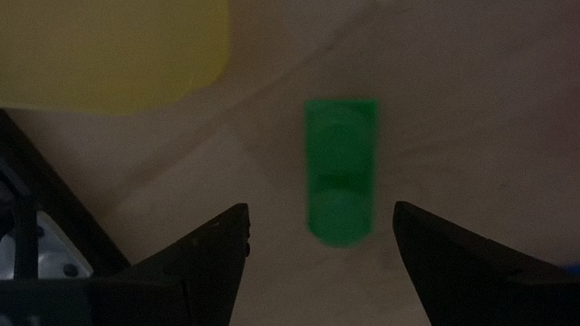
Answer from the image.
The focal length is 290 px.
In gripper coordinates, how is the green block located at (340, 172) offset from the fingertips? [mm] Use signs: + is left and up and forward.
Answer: -8, 14, 10
